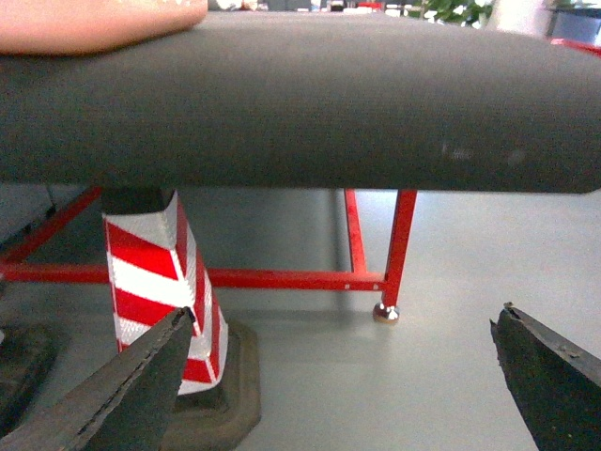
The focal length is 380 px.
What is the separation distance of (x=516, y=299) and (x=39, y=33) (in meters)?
1.349

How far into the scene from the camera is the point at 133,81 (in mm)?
232

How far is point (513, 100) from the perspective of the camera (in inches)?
8.86

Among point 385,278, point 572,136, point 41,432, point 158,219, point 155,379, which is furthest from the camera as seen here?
point 385,278

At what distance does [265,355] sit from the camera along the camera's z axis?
1.023 meters

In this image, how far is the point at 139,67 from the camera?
0.786 ft

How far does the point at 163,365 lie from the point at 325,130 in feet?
0.575

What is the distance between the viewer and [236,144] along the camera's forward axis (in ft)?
0.772

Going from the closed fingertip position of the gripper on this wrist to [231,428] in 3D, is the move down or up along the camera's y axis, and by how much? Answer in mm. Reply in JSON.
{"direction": "down", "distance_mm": 403}

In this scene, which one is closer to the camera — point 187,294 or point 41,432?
point 41,432

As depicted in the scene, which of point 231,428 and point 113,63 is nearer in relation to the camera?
point 113,63

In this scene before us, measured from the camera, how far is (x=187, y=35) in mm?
294

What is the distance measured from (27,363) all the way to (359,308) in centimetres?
89.6

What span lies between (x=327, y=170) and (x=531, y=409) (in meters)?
0.188

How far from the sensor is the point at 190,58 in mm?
249

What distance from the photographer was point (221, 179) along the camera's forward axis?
263 mm

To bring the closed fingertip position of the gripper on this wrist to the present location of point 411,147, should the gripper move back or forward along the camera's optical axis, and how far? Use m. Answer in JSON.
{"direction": "forward", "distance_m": 0.132}

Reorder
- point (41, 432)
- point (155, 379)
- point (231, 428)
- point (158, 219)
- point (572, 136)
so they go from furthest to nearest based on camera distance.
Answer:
point (231, 428) → point (158, 219) → point (572, 136) → point (155, 379) → point (41, 432)

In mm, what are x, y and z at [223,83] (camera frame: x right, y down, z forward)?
(-52, -94, 232)

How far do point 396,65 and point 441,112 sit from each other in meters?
0.046

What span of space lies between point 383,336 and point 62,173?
0.972 meters

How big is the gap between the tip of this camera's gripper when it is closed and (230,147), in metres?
0.166

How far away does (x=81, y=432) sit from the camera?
63 mm

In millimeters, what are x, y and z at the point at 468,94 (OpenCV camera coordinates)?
(97, -85, 227)

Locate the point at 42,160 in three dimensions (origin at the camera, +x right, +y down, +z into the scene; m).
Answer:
(-0.176, -0.049, 0.249)

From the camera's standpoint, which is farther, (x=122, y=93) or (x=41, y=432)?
(x=122, y=93)

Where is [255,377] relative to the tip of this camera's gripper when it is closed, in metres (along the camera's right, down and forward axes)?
(-0.137, 0.332, 0.831)
